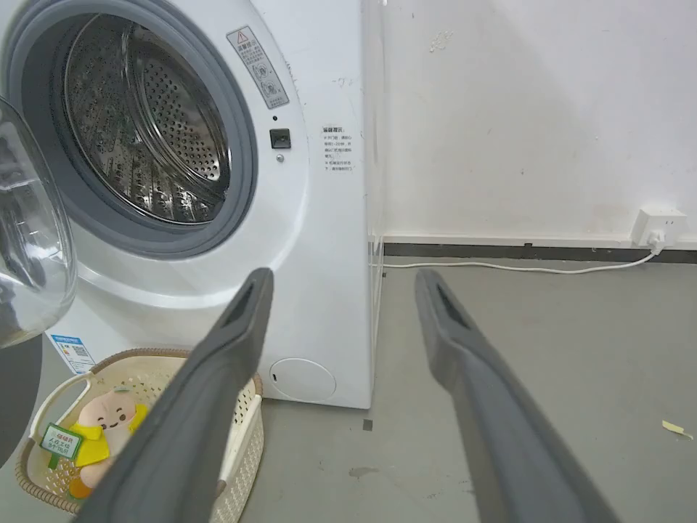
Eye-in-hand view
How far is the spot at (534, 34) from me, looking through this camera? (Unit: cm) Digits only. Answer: 72.4
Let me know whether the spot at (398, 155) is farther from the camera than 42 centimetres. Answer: yes
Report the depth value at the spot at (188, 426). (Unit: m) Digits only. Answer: 0.062
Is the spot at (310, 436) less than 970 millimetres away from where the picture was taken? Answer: yes
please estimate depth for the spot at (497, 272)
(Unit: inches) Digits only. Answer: 37.8
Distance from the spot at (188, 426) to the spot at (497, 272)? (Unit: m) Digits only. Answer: 0.994
